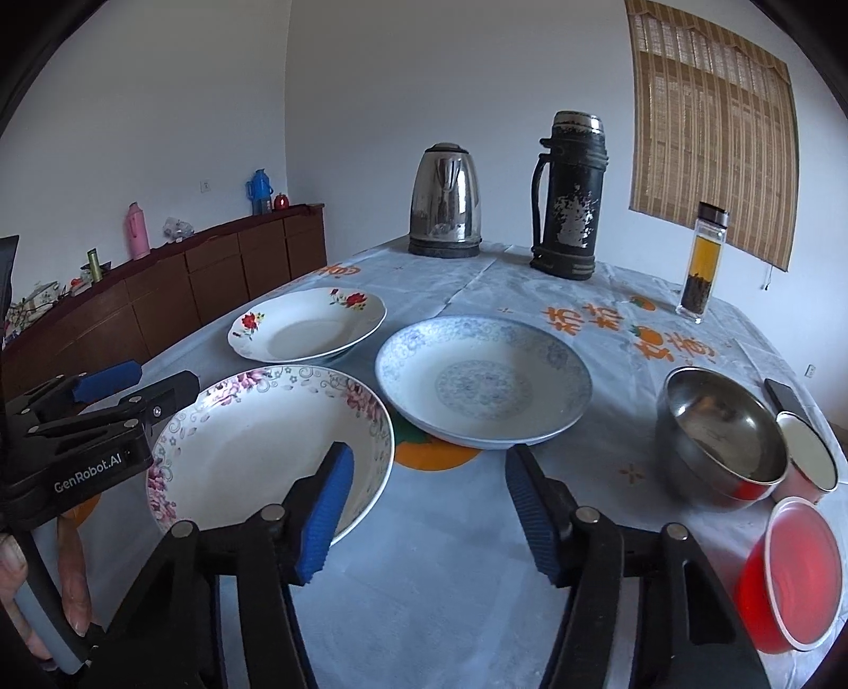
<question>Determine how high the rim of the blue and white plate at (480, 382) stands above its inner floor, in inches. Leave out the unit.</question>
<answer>1.1</answer>
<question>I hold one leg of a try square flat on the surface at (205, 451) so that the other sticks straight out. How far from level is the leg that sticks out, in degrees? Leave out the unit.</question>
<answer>71</answer>
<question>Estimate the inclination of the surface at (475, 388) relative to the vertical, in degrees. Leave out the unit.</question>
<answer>88</answer>
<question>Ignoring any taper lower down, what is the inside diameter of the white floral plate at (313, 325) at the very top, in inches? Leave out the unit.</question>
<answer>6.1</answer>
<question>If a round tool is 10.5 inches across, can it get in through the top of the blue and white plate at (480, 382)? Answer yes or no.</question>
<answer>no</answer>
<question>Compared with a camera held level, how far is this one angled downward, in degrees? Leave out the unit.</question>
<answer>30</answer>
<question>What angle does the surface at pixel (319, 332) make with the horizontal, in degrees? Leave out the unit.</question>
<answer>1</answer>
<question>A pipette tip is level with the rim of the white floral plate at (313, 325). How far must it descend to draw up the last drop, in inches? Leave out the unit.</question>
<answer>1.0</answer>
